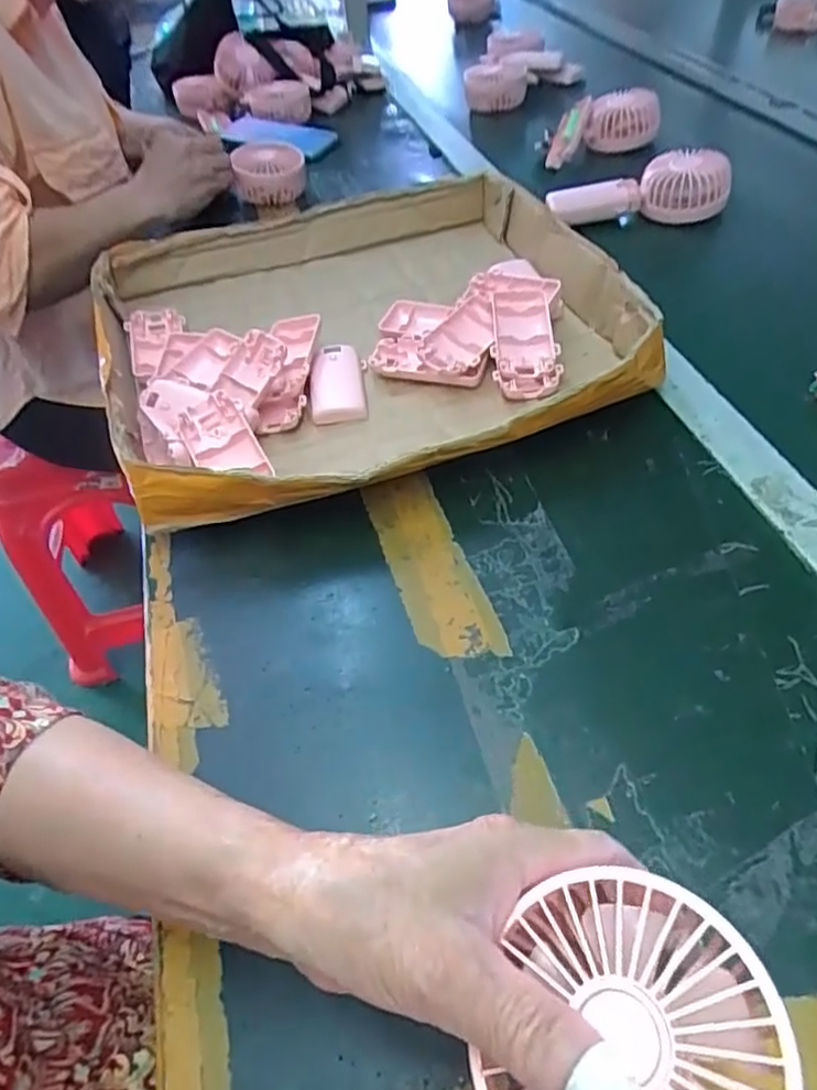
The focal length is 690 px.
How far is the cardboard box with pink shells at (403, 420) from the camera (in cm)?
57.5
